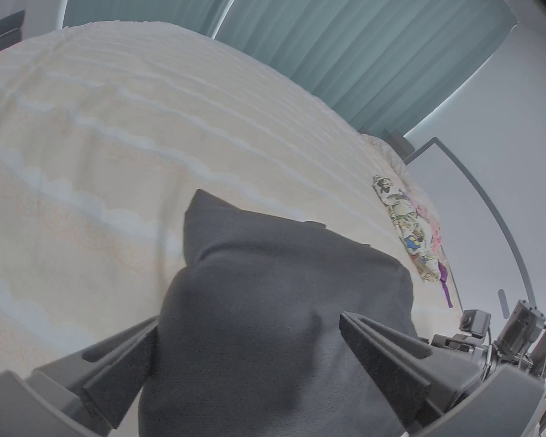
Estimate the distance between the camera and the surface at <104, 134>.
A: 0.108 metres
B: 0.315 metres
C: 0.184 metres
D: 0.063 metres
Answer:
A
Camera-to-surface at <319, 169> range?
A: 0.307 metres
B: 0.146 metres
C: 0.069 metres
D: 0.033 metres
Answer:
A
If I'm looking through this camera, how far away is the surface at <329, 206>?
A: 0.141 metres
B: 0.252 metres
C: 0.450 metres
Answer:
B
